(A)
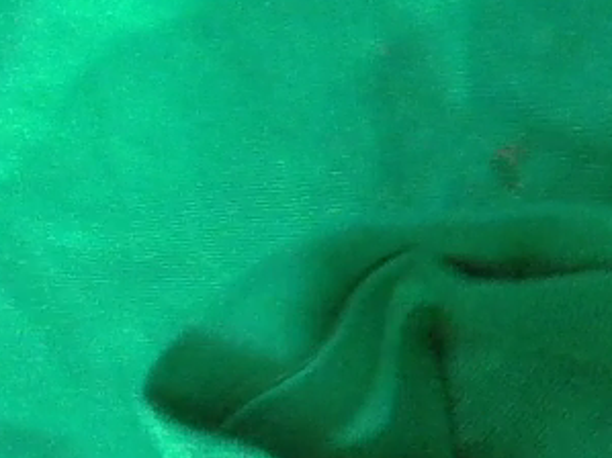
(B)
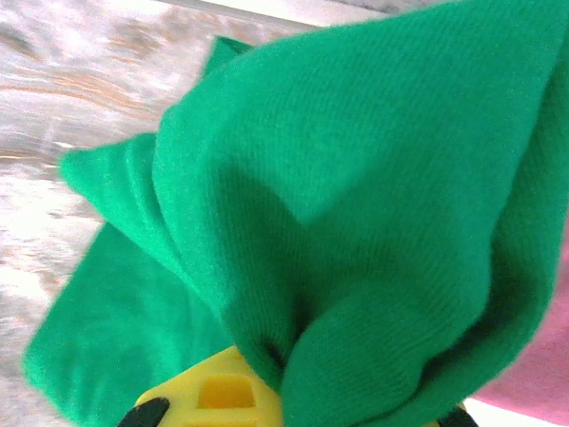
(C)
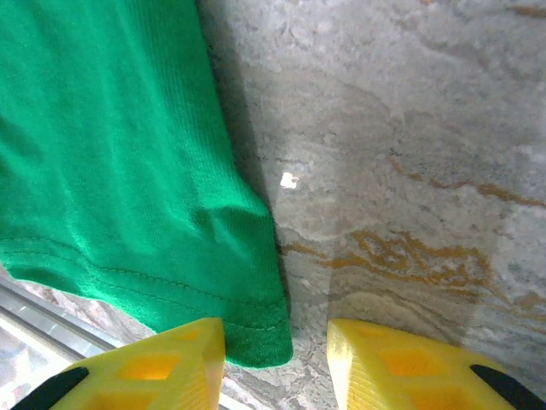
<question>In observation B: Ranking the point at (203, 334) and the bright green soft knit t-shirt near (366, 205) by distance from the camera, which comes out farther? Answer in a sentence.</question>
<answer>That's the point at (203, 334).</answer>
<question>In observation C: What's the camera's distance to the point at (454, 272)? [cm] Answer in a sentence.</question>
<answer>The camera is 6.7 cm from the point at (454, 272).</answer>
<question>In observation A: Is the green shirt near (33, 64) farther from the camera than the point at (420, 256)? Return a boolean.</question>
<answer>True</answer>
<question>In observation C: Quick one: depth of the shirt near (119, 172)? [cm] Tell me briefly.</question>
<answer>About 9.3 cm.</answer>
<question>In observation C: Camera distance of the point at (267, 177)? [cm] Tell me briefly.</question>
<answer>8.0 cm or so.</answer>
